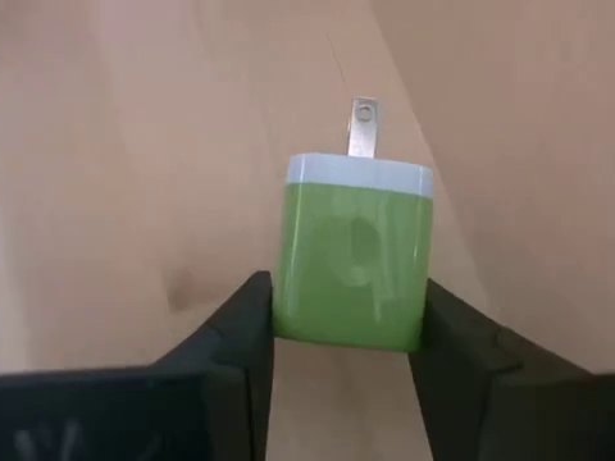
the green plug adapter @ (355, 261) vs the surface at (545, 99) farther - the surface at (545, 99)
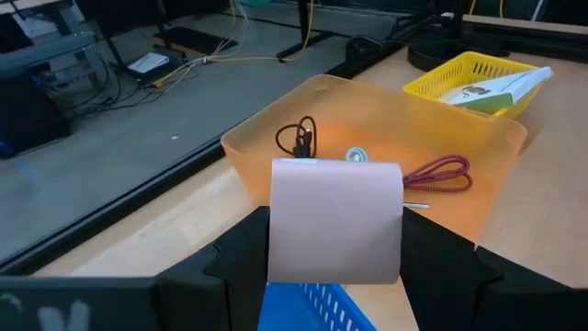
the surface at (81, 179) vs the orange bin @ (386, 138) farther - the surface at (81, 179)
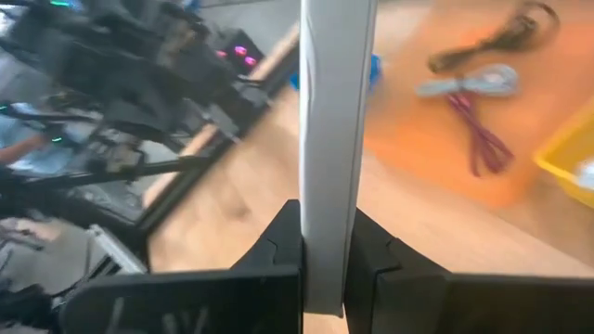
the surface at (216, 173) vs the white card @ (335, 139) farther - the surface at (216, 173)
